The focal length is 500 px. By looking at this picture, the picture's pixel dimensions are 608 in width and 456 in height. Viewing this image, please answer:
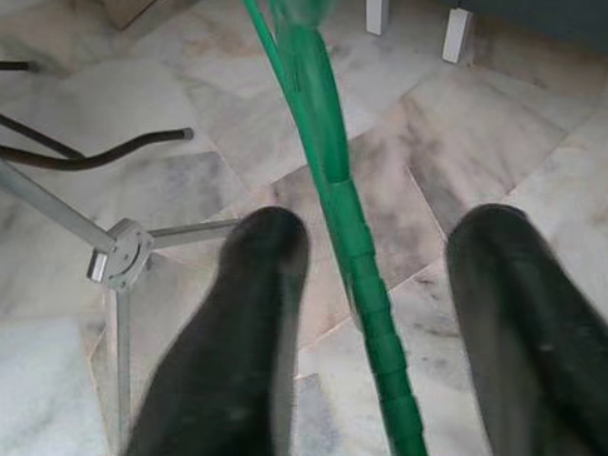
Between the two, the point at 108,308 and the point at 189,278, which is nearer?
the point at 108,308

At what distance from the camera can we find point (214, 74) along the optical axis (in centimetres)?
105.8

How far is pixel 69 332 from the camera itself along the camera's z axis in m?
0.85

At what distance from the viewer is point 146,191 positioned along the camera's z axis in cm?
94.8

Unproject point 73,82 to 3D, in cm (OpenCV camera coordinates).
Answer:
(-48.6, -31.0, 109.5)

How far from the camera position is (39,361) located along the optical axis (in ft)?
2.72

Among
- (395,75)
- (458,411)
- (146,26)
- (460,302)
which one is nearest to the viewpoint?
(460,302)

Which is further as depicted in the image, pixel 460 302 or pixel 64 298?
pixel 64 298

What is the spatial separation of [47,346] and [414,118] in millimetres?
746

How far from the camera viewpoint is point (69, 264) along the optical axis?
89.9cm

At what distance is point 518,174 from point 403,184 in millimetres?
205

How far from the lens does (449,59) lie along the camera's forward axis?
100.0 cm

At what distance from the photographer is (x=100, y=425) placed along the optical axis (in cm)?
77.2

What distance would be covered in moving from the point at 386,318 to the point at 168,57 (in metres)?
1.11

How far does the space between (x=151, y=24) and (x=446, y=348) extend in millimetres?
941

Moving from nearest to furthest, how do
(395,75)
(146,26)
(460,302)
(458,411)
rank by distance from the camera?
(460,302) → (458,411) → (395,75) → (146,26)

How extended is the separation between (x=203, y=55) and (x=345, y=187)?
107.6 cm

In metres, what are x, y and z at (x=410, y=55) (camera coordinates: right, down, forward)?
(0.221, -0.355, 1.018)

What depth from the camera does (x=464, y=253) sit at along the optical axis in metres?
0.09

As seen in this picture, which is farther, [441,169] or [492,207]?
[441,169]

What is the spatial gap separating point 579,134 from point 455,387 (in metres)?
0.52

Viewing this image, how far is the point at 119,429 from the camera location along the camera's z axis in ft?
2.30

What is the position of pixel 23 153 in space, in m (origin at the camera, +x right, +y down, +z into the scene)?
(-0.399, -0.107, 0.744)
